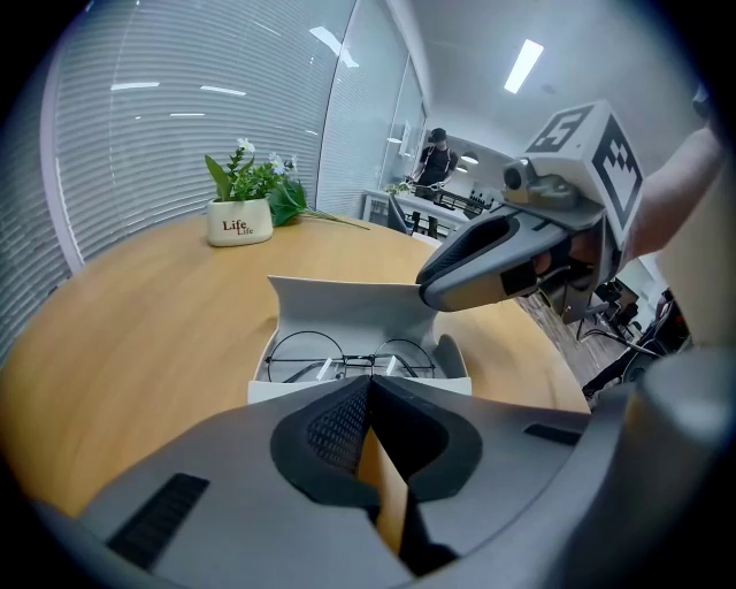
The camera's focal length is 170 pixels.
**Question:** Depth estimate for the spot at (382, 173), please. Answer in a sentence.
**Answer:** The spot at (382, 173) lies at roughly 176.3cm from the camera.

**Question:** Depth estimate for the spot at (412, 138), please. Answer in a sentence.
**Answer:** The spot at (412, 138) lies at roughly 218.3cm from the camera.

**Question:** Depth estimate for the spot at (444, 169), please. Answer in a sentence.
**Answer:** The spot at (444, 169) lies at roughly 201.5cm from the camera.

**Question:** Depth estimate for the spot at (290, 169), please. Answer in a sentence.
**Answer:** The spot at (290, 169) lies at roughly 25.5cm from the camera.

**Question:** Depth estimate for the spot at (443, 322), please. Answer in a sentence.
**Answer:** The spot at (443, 322) lies at roughly 21.2cm from the camera.

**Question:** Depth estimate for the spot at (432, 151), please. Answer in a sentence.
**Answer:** The spot at (432, 151) lies at roughly 193.1cm from the camera.

